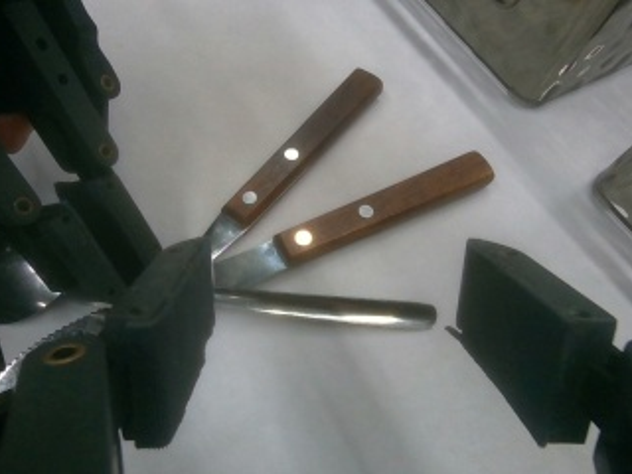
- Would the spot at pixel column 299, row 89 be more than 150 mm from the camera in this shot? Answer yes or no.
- yes
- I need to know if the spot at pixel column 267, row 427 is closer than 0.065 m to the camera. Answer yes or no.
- no
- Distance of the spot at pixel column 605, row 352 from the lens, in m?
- Around 0.069 m.
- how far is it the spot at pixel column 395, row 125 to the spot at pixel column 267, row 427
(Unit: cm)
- Approximately 14.2 cm.
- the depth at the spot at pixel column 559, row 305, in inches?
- The spot at pixel column 559, row 305 sits about 2.8 in away.
